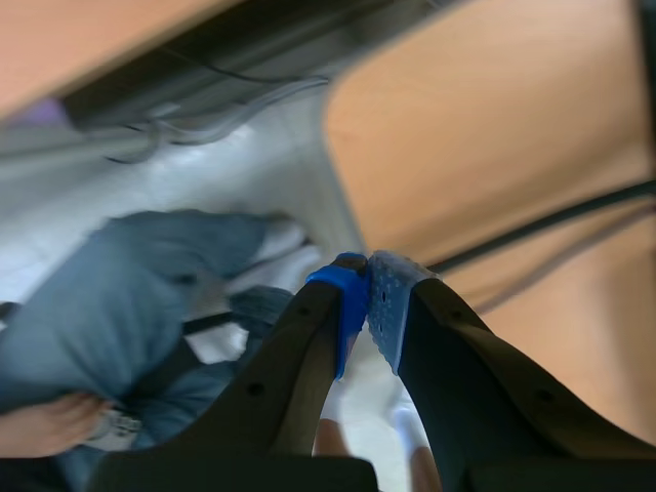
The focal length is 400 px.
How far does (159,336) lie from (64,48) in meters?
0.556

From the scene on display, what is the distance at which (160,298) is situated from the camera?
732mm

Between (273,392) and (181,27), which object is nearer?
(273,392)

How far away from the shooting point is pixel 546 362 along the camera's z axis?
394 millimetres

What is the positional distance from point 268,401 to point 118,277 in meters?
0.683

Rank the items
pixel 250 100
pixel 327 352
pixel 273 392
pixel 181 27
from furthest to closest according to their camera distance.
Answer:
pixel 250 100, pixel 181 27, pixel 327 352, pixel 273 392

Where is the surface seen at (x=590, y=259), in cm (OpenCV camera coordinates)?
(22.9, 0.5, 35.2)

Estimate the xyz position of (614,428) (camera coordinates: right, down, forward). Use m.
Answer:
(0.043, 0.026, 0.060)

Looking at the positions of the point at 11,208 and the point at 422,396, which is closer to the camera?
the point at 422,396

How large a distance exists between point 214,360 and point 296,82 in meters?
0.927

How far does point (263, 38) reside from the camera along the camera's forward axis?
49.1cm

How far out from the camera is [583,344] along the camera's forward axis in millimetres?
383

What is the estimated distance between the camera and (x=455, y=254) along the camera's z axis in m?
0.339

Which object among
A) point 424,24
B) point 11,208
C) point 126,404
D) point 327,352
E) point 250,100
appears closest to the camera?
point 327,352

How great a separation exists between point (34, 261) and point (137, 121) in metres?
0.947

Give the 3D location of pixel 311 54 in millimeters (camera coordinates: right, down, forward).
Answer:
(-36, -348, 698)

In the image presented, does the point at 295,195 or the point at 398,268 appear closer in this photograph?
the point at 398,268

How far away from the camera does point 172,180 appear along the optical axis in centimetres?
117.1

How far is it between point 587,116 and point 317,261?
921 mm

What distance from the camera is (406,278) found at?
0.107 m

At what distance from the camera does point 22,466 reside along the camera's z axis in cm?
60.1

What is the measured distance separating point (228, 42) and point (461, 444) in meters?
0.525

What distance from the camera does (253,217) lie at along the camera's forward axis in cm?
103.7
